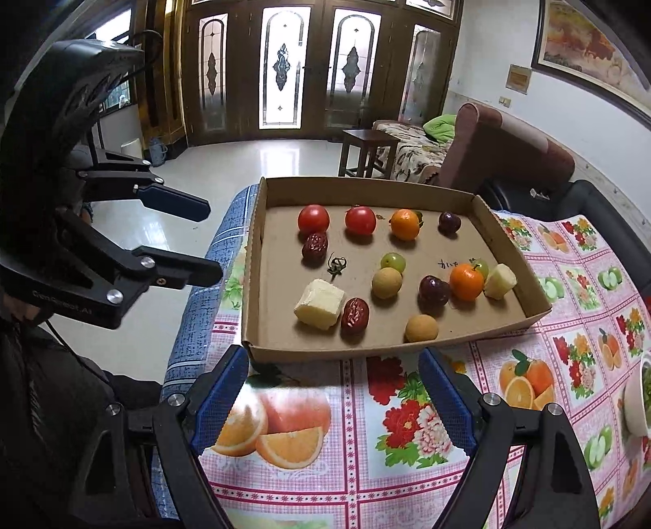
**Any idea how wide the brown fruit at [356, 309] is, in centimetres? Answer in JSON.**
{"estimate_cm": 2.0}

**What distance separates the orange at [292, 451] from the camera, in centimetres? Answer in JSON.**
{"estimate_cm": 13.4}

